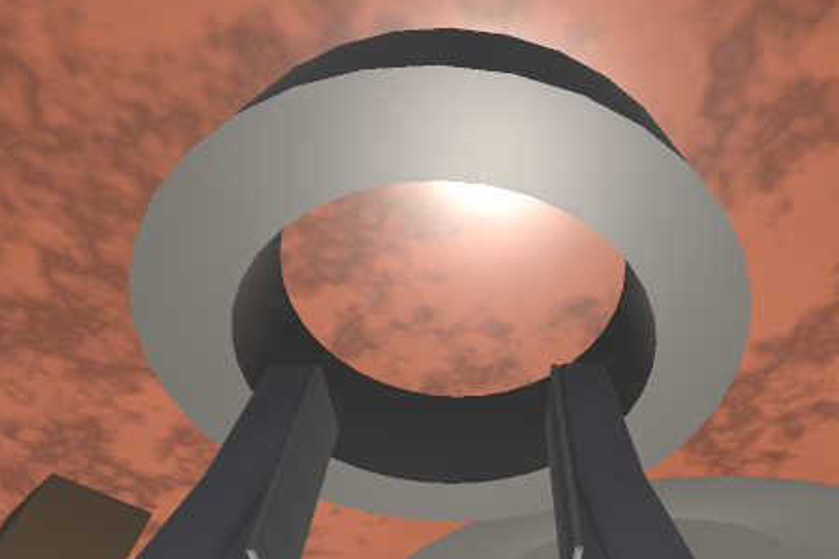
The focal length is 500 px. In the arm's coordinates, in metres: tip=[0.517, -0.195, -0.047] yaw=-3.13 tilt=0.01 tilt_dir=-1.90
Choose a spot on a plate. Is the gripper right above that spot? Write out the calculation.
Plate: at (753, 541)
Where the gripper would land: (448, 305)
Error right in the picture ≈ 0.097 m
Error up in the picture ≈ -0.101 m
Picture right, in the arm's axes = (cos(yaw), sin(yaw)) = (cos(-3.13), sin(-3.13)) = (-1.000, -0.012)
Picture up, in the arm's axes = (-sin(yaw), cos(yaw)) = (0.012, -1.000)
Move = error right × picture right + error up × picture up = 0.097 × (-1.000, -0.012) + (-0.101) × (0.012, -1.000) = (-0.098, 0.100) m
Goal = tip + move = (0.517, -0.195) + (-0.098, 0.100) = (0.419, -0.095) m
Length of the move = √((-0.098)² + 0.100²) = 0.140 m
Lined up (within 0.02 m)? 0.140 ≥ 0.02, so no
